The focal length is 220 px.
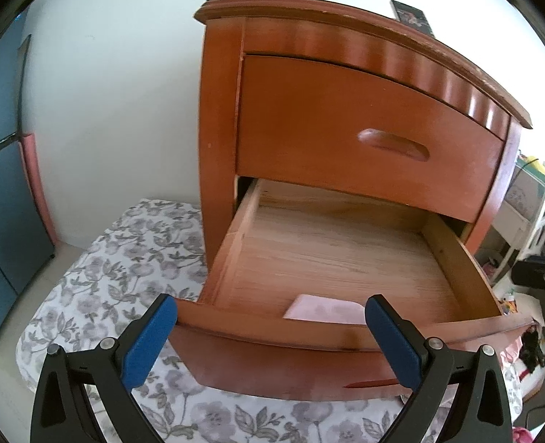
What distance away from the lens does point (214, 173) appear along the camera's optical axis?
0.265 m

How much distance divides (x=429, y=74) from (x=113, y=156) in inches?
37.40

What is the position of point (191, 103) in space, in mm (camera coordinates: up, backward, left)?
(355, -568, 238)

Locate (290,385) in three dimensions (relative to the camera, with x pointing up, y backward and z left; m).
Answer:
(-0.132, -0.145, -0.015)

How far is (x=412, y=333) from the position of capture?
6.5cm

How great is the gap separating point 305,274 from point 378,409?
285 mm

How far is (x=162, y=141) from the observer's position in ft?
2.098

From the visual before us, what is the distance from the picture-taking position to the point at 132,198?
0.771 metres

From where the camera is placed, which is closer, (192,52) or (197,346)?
(197,346)

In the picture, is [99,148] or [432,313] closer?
[432,313]

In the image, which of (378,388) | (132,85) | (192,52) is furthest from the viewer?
(132,85)

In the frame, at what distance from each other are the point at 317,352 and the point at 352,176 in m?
0.207

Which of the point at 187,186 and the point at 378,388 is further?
the point at 187,186

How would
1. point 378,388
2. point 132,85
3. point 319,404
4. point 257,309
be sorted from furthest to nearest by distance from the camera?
point 132,85 → point 319,404 → point 257,309 → point 378,388

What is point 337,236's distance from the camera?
357mm

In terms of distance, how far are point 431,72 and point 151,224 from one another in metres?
0.726

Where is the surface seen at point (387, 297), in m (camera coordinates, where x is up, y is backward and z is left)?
(-0.099, -0.255, -0.152)

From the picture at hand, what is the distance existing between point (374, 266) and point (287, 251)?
0.442 ft

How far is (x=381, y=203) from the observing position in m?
0.377

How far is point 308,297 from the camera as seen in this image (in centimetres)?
23.2

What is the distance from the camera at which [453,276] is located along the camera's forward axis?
0.885 feet

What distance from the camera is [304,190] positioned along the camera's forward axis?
1.270 ft

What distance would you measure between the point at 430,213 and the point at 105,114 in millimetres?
1042
